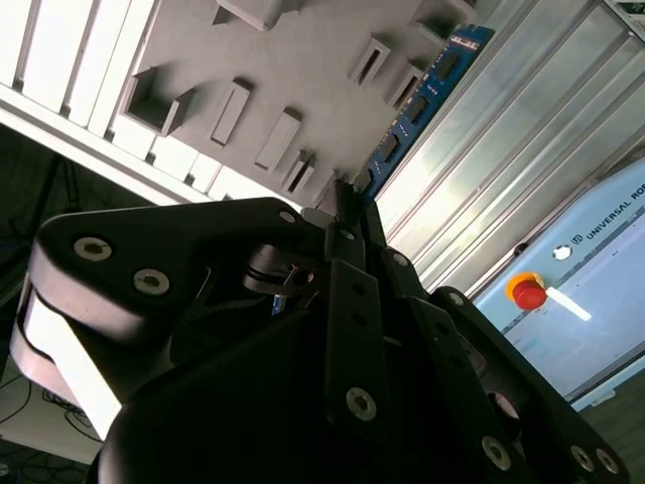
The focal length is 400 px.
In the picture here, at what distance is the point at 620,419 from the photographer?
197.9 cm

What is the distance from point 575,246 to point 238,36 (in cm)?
35.0

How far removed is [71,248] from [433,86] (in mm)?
124

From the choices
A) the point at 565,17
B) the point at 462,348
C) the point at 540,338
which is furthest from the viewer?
the point at 540,338

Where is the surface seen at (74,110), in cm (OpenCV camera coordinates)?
(-21.8, -11.3, 34.8)

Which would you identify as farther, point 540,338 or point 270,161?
point 540,338

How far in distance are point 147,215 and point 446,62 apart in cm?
11.3

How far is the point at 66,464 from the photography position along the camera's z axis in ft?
6.286

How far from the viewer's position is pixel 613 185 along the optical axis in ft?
1.118

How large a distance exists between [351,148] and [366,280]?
268 millimetres

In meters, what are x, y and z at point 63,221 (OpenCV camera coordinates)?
(-0.049, -0.003, 0.076)

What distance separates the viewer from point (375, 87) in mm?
327

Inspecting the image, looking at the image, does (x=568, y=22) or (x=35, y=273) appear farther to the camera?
(x=568, y=22)

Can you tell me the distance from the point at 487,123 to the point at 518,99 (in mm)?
30

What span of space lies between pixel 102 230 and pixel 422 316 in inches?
2.95

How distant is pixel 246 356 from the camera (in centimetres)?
7.3

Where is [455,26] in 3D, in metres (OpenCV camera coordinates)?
(0.098, -0.155, 0.289)

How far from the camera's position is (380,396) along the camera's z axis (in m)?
0.071

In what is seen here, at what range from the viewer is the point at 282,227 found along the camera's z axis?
0.111 m

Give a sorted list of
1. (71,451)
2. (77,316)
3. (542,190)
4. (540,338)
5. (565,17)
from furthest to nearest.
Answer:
(71,451)
(540,338)
(542,190)
(565,17)
(77,316)

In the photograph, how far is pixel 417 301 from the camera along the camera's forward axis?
0.106 m

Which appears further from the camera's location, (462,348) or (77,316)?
(462,348)

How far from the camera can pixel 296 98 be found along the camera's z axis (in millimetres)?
332
